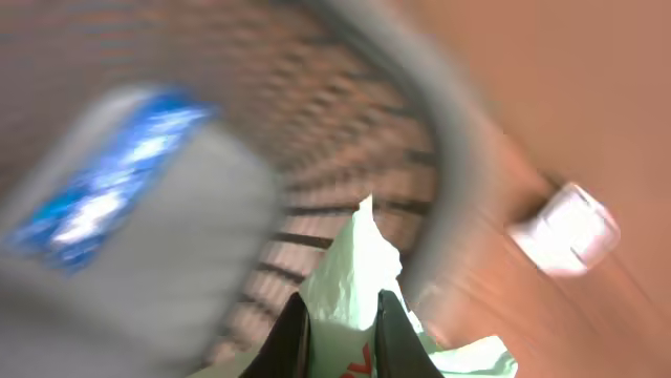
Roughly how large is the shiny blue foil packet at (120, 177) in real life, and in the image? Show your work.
True span ≈ 21.0 cm
Opposite edges: (41, 256), (197, 102)
Apparent span = sqrt((197 - 41)^2 + (256 - 102)^2) = 219 px
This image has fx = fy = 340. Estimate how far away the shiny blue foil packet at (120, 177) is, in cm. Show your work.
Distance = focal length * true span / apparent span = 340 * 21.0 / 219 = 32.6 cm
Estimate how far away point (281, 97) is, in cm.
42.4
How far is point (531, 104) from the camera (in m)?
0.58
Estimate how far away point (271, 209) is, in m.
0.41
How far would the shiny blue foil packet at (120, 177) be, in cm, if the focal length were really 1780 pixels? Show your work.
Distance = focal length * true span / apparent span = 1780 * 21.0 / 219 = 170.7 cm
